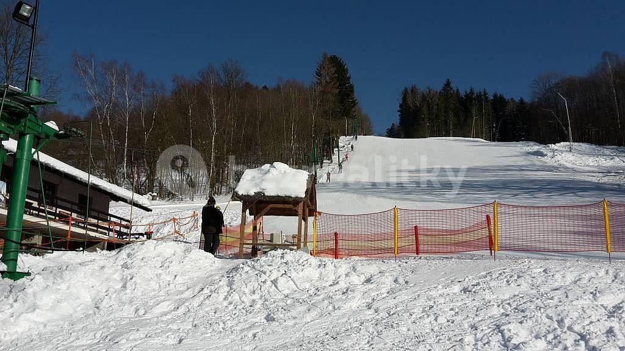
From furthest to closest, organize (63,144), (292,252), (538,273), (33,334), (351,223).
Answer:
(63,144), (351,223), (292,252), (538,273), (33,334)

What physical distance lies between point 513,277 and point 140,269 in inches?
315

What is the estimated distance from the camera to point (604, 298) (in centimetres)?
734

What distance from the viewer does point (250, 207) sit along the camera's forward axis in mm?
14062

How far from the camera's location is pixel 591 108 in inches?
3100

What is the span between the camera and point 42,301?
7.86m

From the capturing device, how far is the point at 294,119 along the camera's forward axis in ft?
171

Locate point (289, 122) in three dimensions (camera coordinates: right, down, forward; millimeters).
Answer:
(-2860, -6426, 52719)

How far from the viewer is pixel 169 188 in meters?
47.2

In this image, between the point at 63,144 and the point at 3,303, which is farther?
the point at 63,144

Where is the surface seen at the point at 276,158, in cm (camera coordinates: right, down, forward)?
(-423, -199, 5138)

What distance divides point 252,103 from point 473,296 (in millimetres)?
49830

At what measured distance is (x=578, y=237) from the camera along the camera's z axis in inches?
601

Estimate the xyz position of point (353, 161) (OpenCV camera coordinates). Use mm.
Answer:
(4993, -1689, 53281)

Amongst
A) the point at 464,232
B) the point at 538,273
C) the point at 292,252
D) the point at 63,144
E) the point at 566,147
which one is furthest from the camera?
the point at 566,147

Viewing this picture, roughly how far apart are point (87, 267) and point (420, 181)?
29964 millimetres

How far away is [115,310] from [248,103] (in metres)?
48.0

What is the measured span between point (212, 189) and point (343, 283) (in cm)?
3745

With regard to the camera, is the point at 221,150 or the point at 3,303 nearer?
the point at 3,303

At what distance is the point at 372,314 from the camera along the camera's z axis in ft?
25.1

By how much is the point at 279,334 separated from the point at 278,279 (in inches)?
88.5

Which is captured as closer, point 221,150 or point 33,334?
point 33,334

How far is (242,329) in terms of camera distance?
7305 mm
